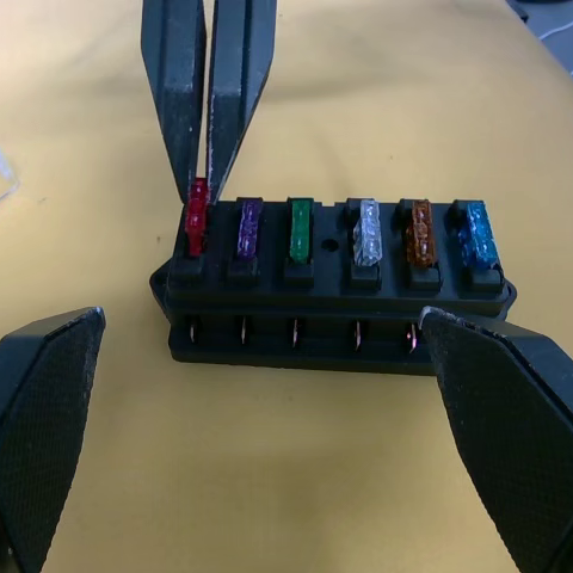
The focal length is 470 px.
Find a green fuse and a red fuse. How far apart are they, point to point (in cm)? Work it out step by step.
Green fuse: pixel (299, 205), depth: about 13.2 cm
Red fuse: pixel (196, 221), depth: about 12.7 cm
Offset across the image: about 2.9 cm
Depth offset = 13.2 - 12.7 = 0.5 cm
Straight-line distance = sqrt(offset across the image^2 + depth offset^2) = sqrt(2.9^2 + 0.5^2) = 2.9 cm
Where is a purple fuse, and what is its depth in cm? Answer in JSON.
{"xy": [251, 205], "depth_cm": 13.3}
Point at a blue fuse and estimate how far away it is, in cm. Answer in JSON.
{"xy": [476, 238], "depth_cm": 12.0}
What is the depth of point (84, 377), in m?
0.090
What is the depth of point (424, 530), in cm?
10.7
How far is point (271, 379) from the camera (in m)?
0.140
